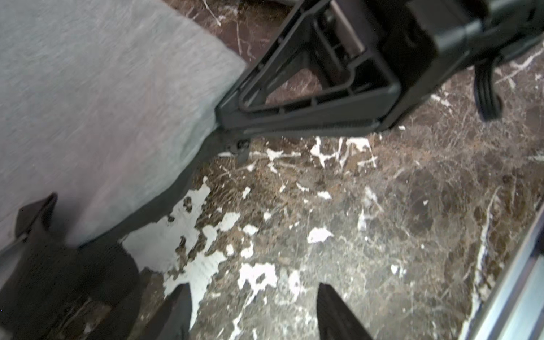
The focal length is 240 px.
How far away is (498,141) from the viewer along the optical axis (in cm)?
30.3

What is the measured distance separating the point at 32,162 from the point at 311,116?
0.17m

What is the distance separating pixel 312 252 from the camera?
241 millimetres

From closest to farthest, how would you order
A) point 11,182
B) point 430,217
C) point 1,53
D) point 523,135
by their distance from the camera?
point 11,182, point 1,53, point 430,217, point 523,135

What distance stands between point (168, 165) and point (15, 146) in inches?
5.32

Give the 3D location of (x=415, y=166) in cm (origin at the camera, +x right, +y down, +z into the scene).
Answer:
(15.5, -0.4, 27.9)

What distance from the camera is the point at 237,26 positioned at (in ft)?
0.94

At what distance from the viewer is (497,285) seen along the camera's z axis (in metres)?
0.26

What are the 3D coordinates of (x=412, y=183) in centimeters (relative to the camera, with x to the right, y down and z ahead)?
(14.9, 1.3, 27.3)

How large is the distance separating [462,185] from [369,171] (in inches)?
4.13

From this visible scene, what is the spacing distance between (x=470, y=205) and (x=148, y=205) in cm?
31.8

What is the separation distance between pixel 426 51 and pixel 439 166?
0.25 m

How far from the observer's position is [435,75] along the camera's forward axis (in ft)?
0.29

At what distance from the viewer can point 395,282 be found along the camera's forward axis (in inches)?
9.75

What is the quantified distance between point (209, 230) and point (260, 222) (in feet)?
0.16

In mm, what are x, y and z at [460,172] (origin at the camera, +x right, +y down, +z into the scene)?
(207, 2, 286)

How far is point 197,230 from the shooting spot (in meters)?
0.23

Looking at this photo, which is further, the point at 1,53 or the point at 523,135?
the point at 523,135

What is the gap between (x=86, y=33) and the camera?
6.81 inches

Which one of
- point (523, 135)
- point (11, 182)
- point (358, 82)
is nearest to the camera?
point (358, 82)

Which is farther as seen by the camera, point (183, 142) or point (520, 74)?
point (520, 74)

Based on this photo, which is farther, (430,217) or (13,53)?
(430,217)

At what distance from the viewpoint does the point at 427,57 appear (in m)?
0.08
